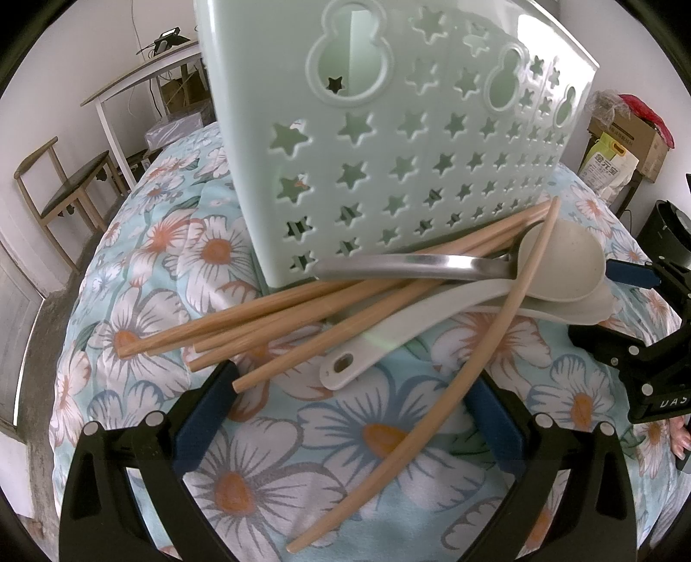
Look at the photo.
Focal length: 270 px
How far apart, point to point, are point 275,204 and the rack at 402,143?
approx 43 mm

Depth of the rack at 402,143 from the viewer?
Somewhere near 73 mm.

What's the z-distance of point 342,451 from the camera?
83 mm or so.

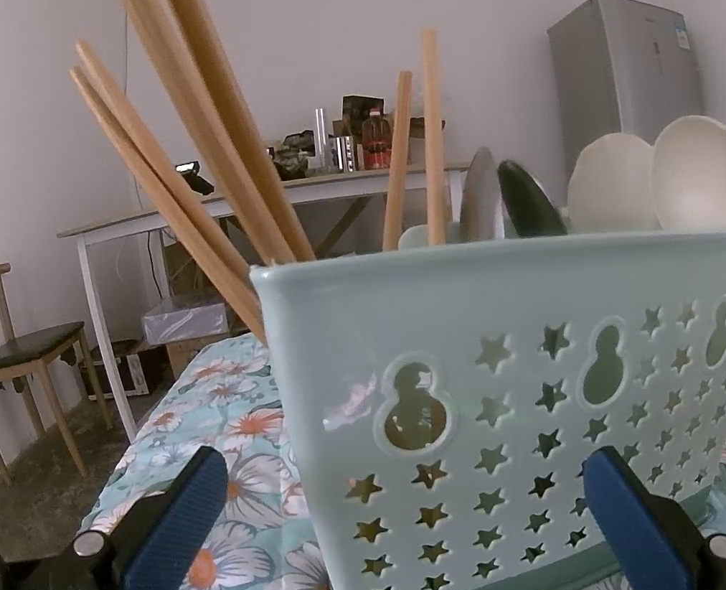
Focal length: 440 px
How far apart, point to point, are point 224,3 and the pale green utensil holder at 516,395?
approx 2725 mm

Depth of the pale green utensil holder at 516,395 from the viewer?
Somewhere near 108 mm.

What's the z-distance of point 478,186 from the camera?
132 mm or so.

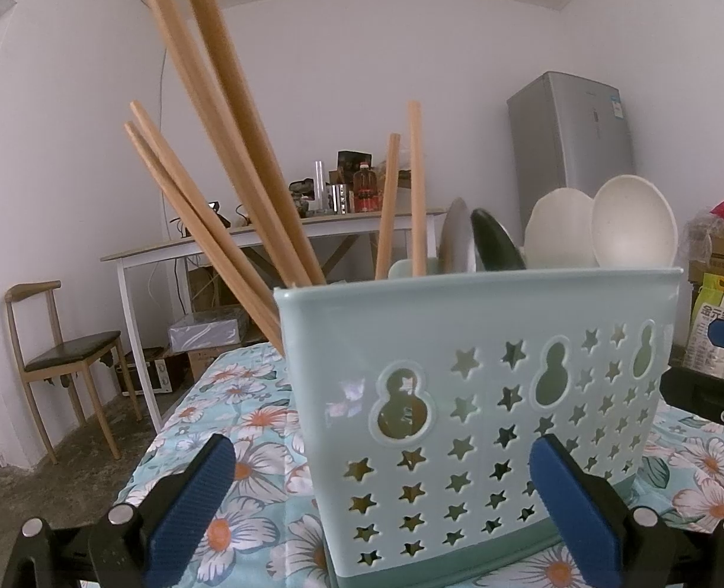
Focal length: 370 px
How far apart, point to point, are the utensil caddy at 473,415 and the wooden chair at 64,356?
approx 1441 mm

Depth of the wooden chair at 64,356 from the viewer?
Somewhere near 995 mm.

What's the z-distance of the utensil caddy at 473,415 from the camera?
112 mm or so.

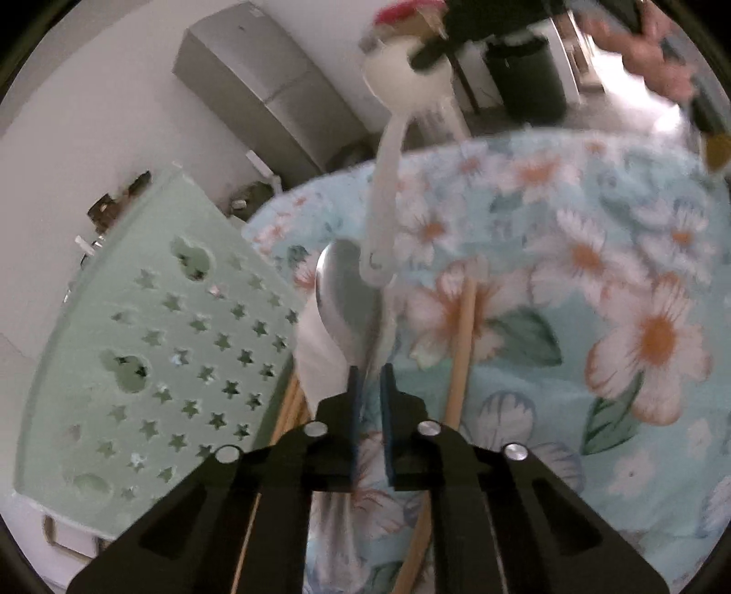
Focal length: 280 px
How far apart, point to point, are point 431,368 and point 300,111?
approx 1984 mm

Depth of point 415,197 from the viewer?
Somewhere near 180 mm.

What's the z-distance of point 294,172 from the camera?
1896 mm or so.

